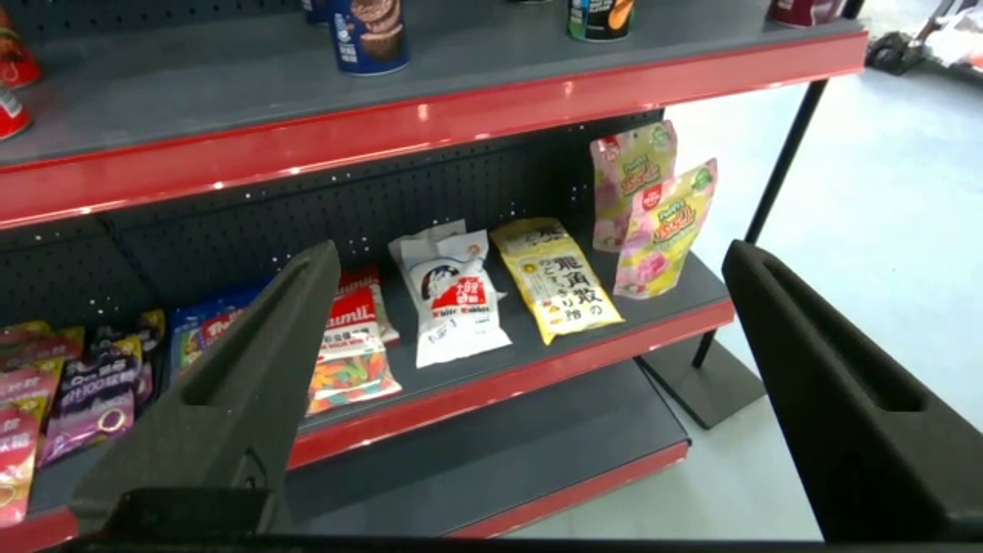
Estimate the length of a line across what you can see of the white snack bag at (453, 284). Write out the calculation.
Real span: about 19.3 cm
Edge pixels: (447, 238), (464, 357)
Span in pixels = sqrt((464 - 447)^2 + (357 - 238)^2) = 120 px
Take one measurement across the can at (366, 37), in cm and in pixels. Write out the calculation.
Real span: about 6.0 cm
Edge pixels: (334, 37), (406, 37)
Span in pixels = 406 - 334 = 72 px
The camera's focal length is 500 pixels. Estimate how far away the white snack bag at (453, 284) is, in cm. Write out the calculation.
Distance = focal length * real span / span in pixels = 500 * 19.3 / 120 = 80.4 cm
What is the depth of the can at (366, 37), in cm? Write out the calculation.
Distance = focal length * real span / span in pixels = 500 * 6.0 / 72 = 41.7 cm
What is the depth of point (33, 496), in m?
0.608
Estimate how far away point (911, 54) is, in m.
2.772
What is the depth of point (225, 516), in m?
0.062
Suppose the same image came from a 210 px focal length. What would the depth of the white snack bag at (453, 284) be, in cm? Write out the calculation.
Distance = focal length * real span / span in pixels = 210 * 19.3 / 120 = 33.8 cm
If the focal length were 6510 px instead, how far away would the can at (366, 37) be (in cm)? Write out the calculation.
Distance = focal length * real span / span in pixels = 6510 * 6.0 / 72 = 542.5 cm
